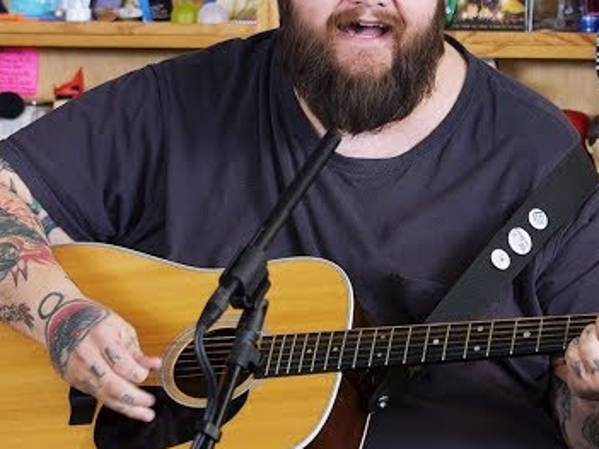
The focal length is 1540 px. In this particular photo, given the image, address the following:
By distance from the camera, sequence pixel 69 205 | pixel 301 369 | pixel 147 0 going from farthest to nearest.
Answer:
pixel 147 0 > pixel 69 205 > pixel 301 369

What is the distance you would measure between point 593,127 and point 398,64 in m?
1.71

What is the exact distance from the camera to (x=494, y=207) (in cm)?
213

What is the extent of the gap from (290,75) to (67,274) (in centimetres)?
43

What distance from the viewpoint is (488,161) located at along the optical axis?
215 centimetres

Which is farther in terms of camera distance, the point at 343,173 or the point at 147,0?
the point at 147,0

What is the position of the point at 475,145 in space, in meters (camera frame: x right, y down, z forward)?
(0.25, -0.11, 2.17)

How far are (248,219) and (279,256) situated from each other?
3.5 inches

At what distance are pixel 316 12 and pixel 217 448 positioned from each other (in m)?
0.61

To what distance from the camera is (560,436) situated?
2.06 metres

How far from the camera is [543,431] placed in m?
2.08

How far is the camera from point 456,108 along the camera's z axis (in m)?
2.19

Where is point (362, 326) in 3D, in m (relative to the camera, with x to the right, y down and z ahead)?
(0.08, 0.13, 2.00)

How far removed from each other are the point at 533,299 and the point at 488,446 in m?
0.21

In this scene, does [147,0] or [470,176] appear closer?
[470,176]

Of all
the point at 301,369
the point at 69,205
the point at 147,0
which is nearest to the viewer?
the point at 301,369

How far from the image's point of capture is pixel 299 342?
1.96m

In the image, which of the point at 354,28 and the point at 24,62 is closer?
the point at 354,28

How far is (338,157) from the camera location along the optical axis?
2168mm

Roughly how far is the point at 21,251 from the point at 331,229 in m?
0.44

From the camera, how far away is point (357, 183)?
2.15m

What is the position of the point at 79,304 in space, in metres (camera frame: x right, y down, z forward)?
(-0.30, 0.11, 2.07)

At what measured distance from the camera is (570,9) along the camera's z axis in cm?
370
